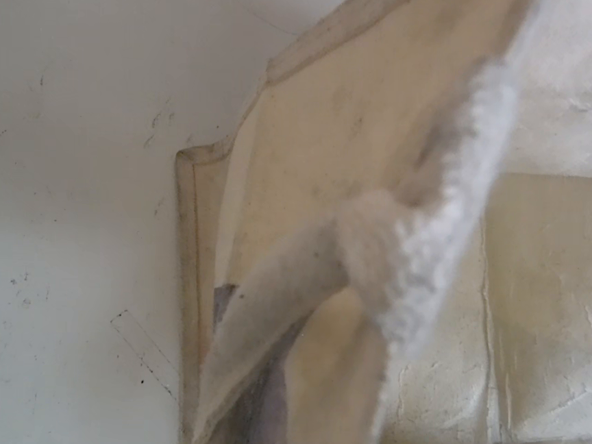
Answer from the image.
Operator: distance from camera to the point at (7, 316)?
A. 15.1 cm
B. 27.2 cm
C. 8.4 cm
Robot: B
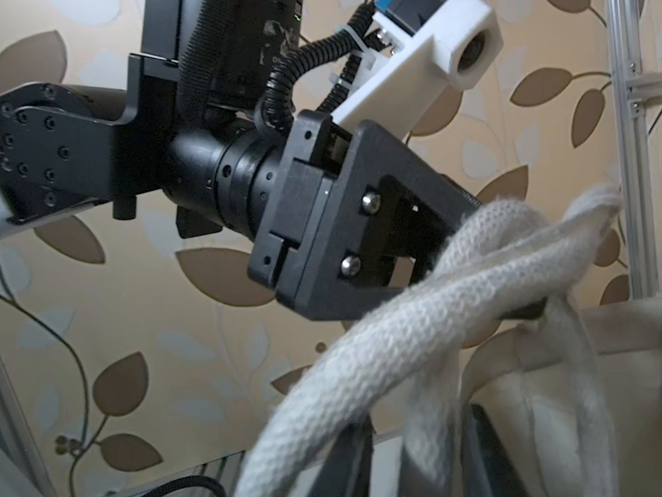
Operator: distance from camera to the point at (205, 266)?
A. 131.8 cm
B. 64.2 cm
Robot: B
